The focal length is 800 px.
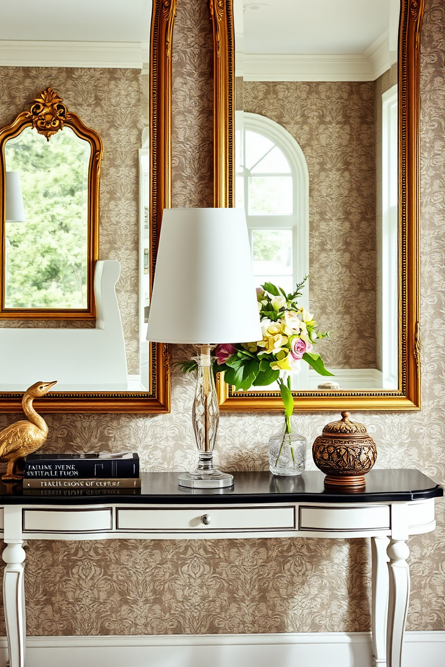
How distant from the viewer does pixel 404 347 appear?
2.93 meters

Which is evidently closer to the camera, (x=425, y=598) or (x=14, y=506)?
(x=14, y=506)

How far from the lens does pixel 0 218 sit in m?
2.81

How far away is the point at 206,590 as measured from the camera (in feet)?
9.64

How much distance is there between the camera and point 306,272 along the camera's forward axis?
2.88 meters

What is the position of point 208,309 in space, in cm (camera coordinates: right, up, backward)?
(-4, 7, -248)

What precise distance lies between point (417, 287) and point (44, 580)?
5.62 ft

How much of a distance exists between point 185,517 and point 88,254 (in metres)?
0.98

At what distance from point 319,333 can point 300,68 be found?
3.13ft

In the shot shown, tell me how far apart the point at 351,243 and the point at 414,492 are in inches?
35.6

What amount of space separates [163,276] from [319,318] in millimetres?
653

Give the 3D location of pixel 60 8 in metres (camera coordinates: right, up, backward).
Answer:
(-0.57, 1.15, -2.77)

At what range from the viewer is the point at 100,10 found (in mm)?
2784

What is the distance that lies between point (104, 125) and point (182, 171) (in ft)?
1.06

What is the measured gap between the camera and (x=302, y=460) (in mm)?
2788

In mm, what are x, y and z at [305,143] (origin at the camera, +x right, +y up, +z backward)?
(300, 686, -2862)

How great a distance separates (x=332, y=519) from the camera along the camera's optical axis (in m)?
2.52

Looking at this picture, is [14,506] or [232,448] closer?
[14,506]

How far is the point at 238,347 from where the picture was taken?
2.75 meters

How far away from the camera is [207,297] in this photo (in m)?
2.49
